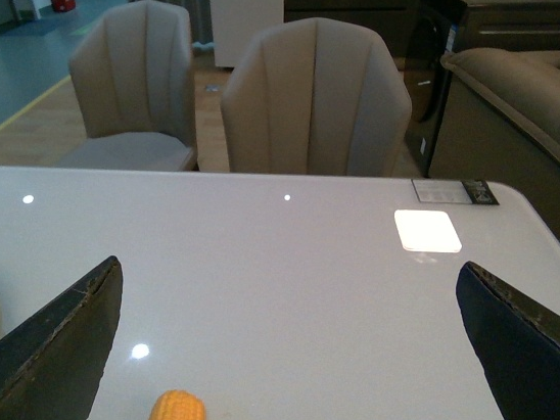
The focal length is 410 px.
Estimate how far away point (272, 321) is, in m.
0.519
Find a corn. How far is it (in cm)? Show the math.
Position in the image: (177, 407)
Edge pixels: (153, 406), (203, 406)
Apparent size = 203 - 153 = 50 px
Actual size ~ 4.5 cm
Distance = focal length * actual size / apparent size = 410 * 4.5 / 50 = 36.9 cm
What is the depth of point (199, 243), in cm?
64.7
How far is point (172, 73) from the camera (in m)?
1.175
